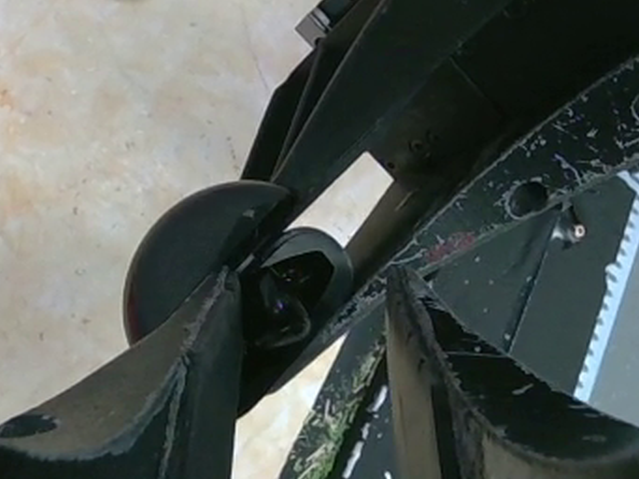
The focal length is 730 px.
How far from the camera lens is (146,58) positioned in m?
0.365

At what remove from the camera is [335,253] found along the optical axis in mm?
164

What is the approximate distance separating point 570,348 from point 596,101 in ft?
1.080

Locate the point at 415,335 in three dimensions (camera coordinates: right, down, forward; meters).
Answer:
(0.014, 0.014, 0.107)

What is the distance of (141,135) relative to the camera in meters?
0.357

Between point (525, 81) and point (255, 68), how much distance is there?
24.3 cm

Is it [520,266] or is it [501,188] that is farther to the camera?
[520,266]

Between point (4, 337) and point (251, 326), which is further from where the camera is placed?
point (4, 337)

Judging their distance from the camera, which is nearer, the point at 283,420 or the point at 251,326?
the point at 251,326

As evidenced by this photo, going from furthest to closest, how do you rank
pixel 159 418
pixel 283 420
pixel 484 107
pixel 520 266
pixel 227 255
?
1. pixel 520 266
2. pixel 283 420
3. pixel 484 107
4. pixel 227 255
5. pixel 159 418

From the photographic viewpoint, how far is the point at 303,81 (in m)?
0.203

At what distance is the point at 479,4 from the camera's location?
144 mm

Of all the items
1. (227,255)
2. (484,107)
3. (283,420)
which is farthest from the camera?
(283,420)

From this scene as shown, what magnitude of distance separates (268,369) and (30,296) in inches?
7.94

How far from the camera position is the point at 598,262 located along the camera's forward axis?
1.536 ft

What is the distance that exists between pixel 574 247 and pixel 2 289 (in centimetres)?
33.1

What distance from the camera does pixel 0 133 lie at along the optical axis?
0.329 metres

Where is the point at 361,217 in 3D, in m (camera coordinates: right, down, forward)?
(0.023, -0.012, 0.405)

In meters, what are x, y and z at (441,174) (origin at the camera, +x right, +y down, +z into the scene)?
(0.031, -0.017, 0.187)

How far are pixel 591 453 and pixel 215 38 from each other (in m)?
0.354

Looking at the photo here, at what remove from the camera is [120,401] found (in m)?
0.084

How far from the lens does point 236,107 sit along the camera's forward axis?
383 millimetres

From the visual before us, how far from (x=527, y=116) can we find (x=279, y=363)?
80 millimetres
